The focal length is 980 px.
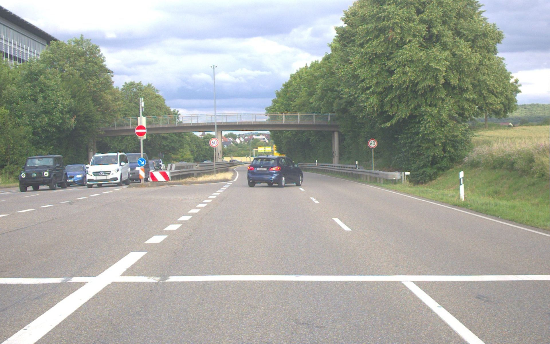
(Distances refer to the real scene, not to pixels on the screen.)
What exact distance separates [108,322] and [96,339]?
0.82 m

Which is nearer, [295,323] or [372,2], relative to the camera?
[295,323]

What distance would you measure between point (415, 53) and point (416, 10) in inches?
120

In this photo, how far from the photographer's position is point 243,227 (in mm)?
20725

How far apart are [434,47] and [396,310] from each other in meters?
47.7

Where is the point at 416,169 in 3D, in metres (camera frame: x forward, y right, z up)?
(58.89, 8.60, -0.07)

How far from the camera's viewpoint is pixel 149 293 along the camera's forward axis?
35.2 ft

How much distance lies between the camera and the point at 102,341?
802 centimetres

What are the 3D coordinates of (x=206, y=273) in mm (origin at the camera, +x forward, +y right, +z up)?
(12516, -857, -1335)

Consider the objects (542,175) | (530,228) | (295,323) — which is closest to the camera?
(295,323)

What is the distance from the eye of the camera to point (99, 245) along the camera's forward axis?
16.7m

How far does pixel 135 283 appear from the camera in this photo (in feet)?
38.3

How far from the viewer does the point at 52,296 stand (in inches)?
417

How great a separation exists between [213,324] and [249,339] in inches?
30.7

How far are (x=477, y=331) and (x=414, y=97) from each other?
152 ft

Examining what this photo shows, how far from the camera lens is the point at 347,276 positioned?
40.4ft

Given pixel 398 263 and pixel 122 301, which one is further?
pixel 398 263

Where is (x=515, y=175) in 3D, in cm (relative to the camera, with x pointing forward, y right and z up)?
(4147, 1023, -29)

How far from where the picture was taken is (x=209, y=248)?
16.0 meters

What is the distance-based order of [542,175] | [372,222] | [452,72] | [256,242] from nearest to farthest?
[256,242] < [372,222] < [542,175] < [452,72]

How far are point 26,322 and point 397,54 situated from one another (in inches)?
1858

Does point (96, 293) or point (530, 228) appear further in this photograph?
point (530, 228)

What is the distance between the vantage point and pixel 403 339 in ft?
26.4
